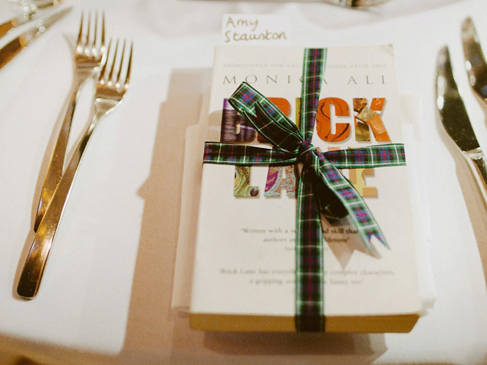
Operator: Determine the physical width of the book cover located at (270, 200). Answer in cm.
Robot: 12.0
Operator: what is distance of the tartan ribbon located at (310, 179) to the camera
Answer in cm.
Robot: 37.2
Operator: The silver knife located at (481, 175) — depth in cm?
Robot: 41.8
